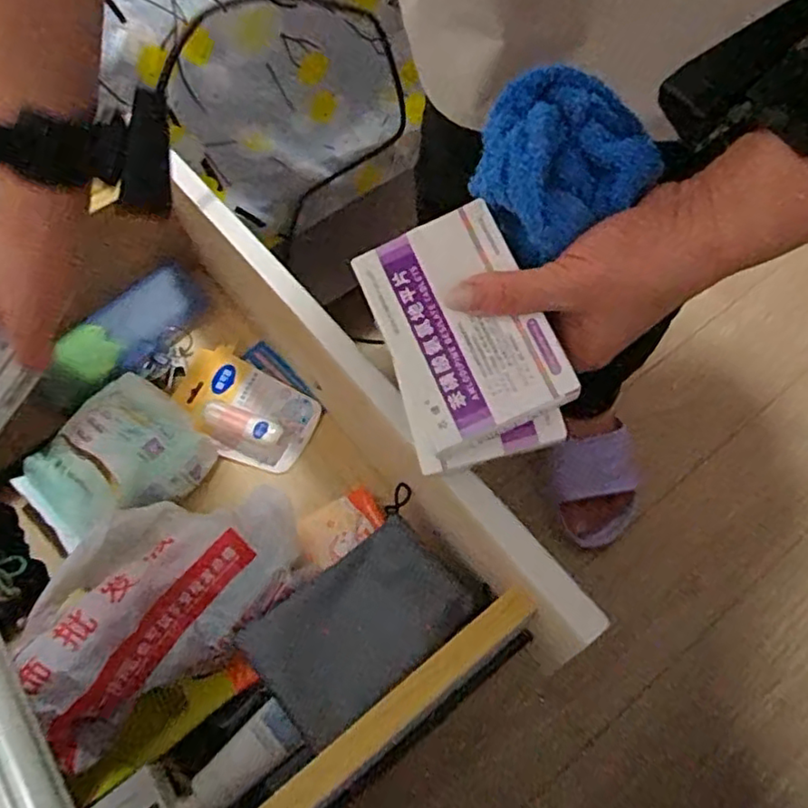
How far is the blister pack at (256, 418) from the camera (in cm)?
48.0
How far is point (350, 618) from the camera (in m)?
0.36
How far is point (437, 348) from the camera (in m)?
0.30
